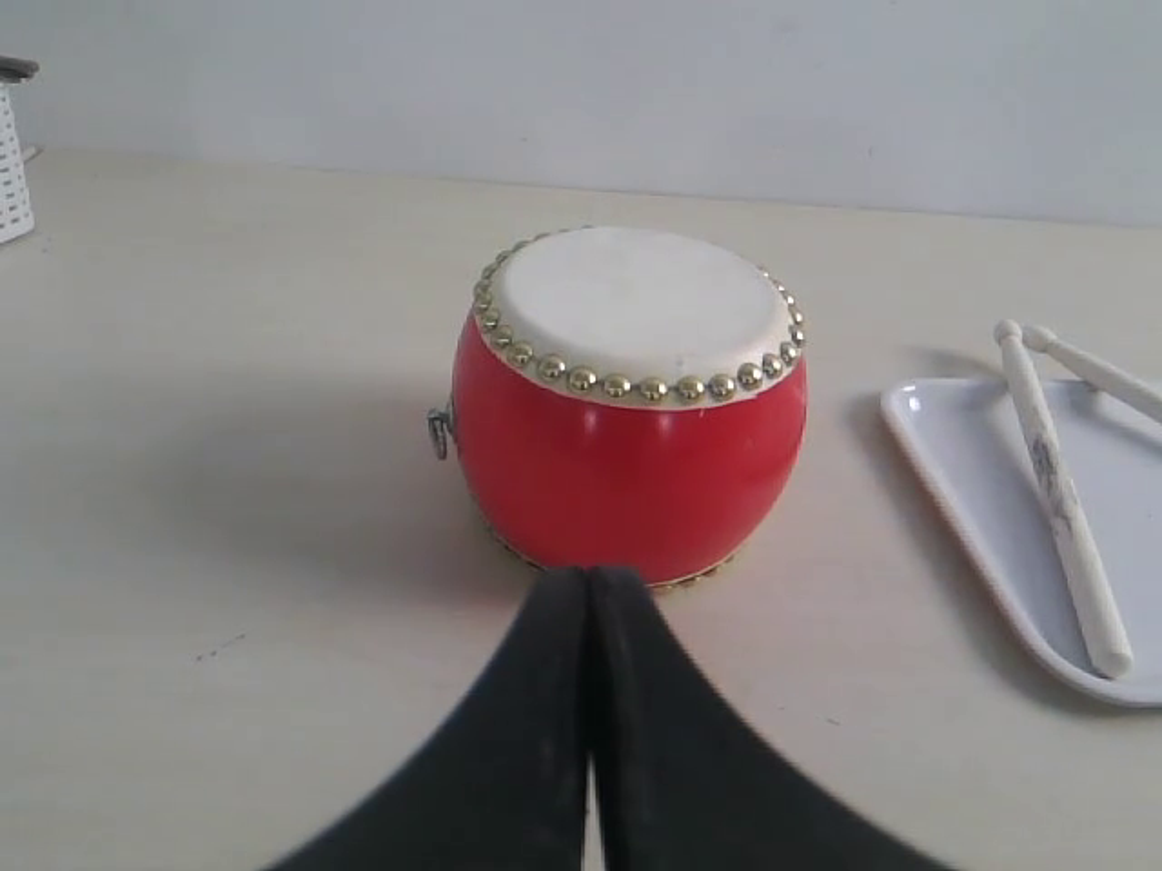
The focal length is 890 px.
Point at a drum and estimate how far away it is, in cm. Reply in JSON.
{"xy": [629, 412], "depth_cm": 28.6}
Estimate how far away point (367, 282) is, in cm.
53.0
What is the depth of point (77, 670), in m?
0.304
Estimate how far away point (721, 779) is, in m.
0.070
